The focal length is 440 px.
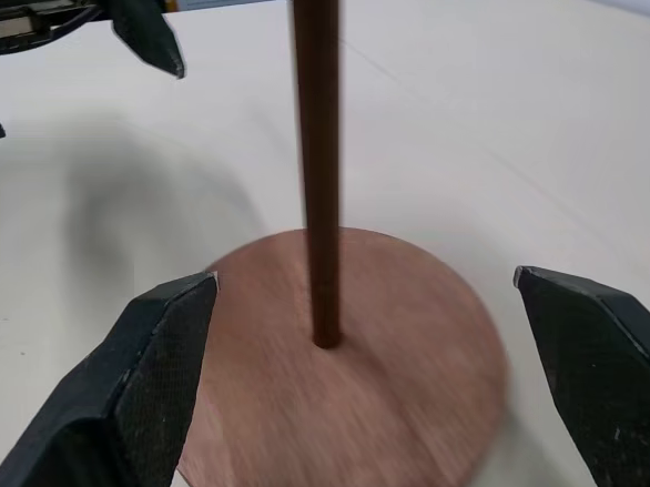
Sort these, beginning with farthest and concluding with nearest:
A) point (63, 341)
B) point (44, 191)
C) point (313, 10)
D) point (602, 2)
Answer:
1. point (602, 2)
2. point (44, 191)
3. point (63, 341)
4. point (313, 10)

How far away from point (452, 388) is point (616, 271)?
0.121m

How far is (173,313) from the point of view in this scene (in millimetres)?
74

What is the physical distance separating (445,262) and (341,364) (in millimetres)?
84

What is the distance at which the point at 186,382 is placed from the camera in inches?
3.15

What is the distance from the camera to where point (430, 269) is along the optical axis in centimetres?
21.1

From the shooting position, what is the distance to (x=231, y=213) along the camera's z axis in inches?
10.21

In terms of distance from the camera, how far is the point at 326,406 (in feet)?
0.532

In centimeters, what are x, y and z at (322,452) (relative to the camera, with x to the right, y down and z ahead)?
(-0.1, 7.2, 15.1)

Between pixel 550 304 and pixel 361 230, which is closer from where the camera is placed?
pixel 550 304

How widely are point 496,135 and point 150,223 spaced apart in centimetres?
24.2

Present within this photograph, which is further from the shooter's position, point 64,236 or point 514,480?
point 64,236

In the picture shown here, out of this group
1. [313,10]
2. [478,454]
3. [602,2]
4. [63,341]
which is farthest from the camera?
[602,2]

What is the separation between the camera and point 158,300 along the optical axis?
2.99 inches

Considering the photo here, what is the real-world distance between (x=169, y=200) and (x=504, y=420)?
0.715 ft

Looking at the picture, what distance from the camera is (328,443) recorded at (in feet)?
0.500

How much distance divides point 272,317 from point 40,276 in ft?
0.432

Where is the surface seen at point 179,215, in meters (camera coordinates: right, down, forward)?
(-0.087, -0.017, 0.260)

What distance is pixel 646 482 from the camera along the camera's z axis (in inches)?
2.44

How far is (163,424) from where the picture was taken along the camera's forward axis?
0.226 feet

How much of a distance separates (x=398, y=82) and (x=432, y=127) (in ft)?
0.263

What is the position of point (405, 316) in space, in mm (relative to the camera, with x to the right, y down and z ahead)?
(35, 32, 191)

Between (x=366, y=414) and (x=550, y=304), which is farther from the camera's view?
(x=366, y=414)
